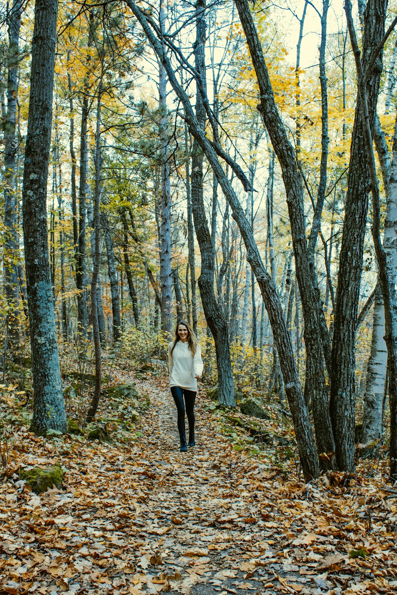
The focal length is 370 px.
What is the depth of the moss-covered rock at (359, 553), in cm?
255.1
